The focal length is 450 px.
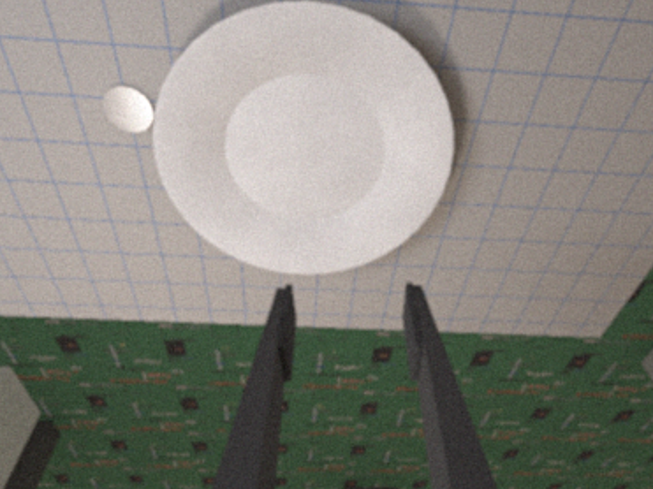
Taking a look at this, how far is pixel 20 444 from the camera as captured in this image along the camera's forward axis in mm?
1597

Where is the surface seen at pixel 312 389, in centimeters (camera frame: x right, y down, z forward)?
(-5.1, 53.9, 164.7)

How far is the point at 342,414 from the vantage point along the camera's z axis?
1.759 metres

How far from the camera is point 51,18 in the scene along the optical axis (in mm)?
222

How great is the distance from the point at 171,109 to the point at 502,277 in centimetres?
24.9

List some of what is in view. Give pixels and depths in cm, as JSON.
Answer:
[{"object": "coin", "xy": [127, 108], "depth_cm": 24.8}, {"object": "plate", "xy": [303, 138], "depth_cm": 25.8}]

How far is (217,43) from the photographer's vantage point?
21.4cm

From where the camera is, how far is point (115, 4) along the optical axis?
21.9cm

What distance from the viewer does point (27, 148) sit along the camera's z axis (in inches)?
10.42

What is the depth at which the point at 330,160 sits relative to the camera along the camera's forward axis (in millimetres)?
267

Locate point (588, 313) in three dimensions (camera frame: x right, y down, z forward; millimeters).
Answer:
(210, 56, 360)

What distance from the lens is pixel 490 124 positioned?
25.8 cm
